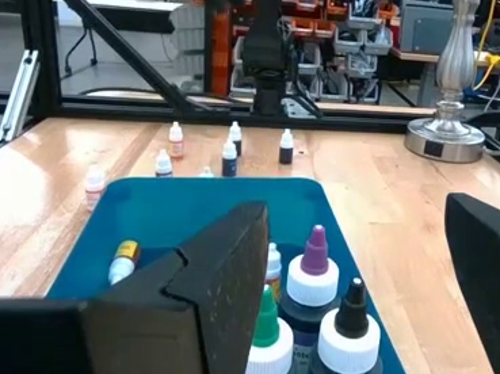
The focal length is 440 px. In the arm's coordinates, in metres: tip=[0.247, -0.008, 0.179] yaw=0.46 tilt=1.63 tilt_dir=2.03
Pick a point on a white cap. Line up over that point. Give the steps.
White cap: at (348, 355)
Going straight down, the gripper lands: below the image
Gap right in the image: about 0.012 m
Gap up in the image: about 0.054 m
Image right, in the arm's axes = (cos(yaw), sin(yaw)) = (cos(0.46), sin(0.46)) = (0.896, 0.444)
Image up, in the arm's axes = (-sin(yaw), cos(yaw)) = (-0.444, 0.896)
Move = gap right * image right + gap up * image up = 0.012 * (0.896, 0.444) + 0.054 * (-0.444, 0.896) = (-0.013, 0.054) m
Goal = tip + move = (0.247, -0.008) + (-0.013, 0.054) = (0.234, 0.046) m
Distance to move = sqrt((-0.013)^2 + 0.054^2) = 0.056 m
Lined up to begin with (within 0.02 m)? 0.056 >= 0.02, so no
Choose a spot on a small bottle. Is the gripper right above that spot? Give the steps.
Small bottle: at (129, 252)
Going straight down, the gripper lands: below the image
Gap right in the image: about -0.151 m
Gap up in the image: about 0.218 m
Image right, in the arm's axes = (cos(yaw), sin(yaw)) = (cos(0.46), sin(0.46)) = (0.896, 0.444)
Image up, in the arm's axes = (-sin(yaw), cos(yaw)) = (-0.444, 0.896)
Move = gap right * image right + gap up * image up = -0.151 * (0.896, 0.444) + 0.218 * (-0.444, 0.896) = (-0.232, 0.128) m
Goal = tip + move = (0.247, -0.008) + (-0.232, 0.128) = (0.015, 0.120) m
Distance to move = sqrt((-0.232)^2 + 0.128^2) = 0.265 m
Lined up (within 0.02 m)? 0.265 >= 0.02, so no
